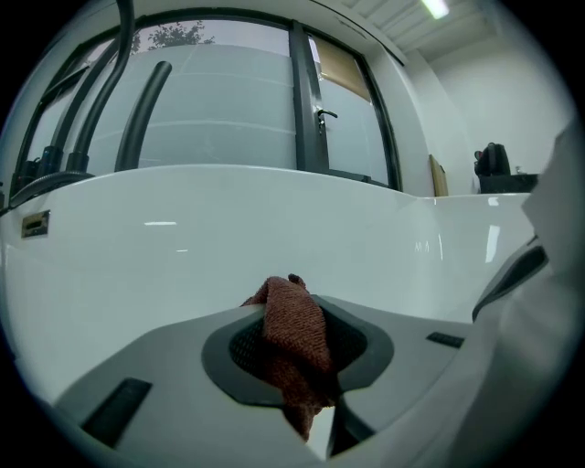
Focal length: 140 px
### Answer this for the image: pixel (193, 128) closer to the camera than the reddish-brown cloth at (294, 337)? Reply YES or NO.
NO.

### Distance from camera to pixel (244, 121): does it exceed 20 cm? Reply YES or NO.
YES.

